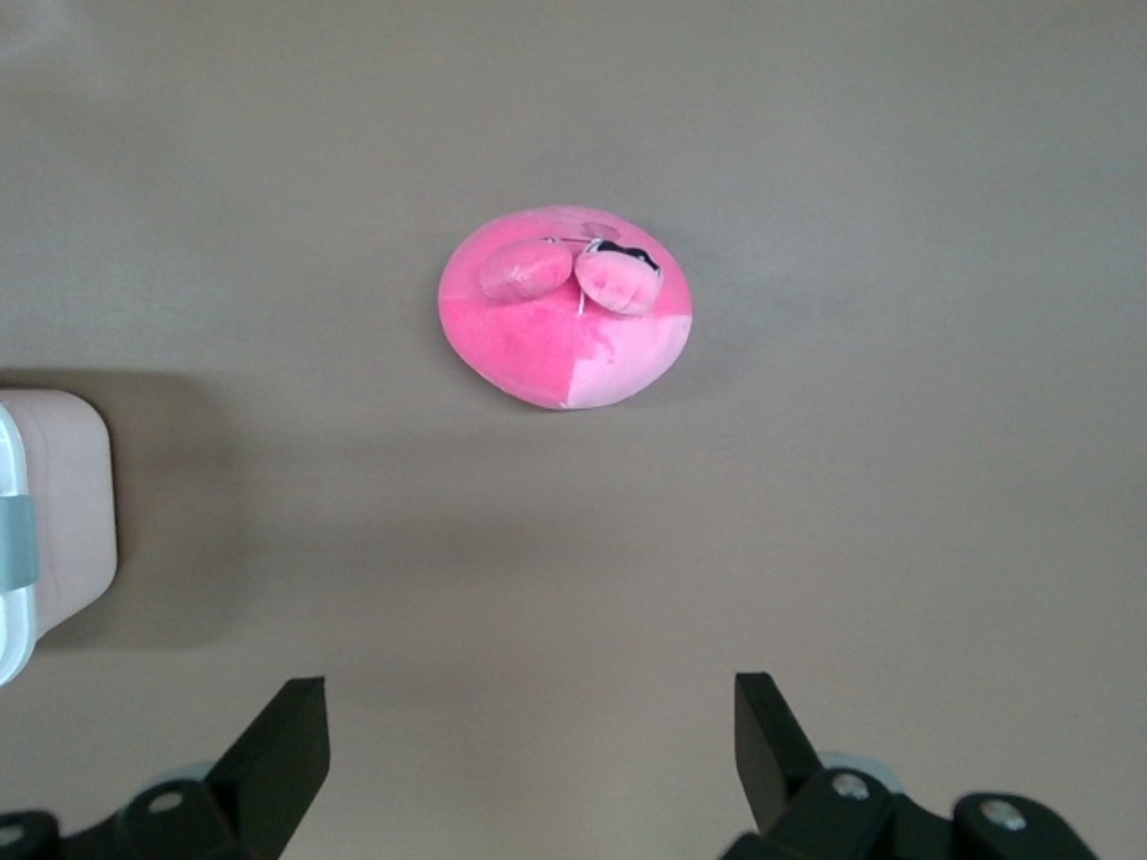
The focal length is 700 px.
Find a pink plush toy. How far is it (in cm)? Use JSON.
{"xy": [563, 303], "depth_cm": 45.2}
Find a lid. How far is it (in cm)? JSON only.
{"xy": [18, 515], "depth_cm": 47.2}
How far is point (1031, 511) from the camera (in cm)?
61.3
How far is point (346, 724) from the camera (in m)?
0.651
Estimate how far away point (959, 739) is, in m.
0.644
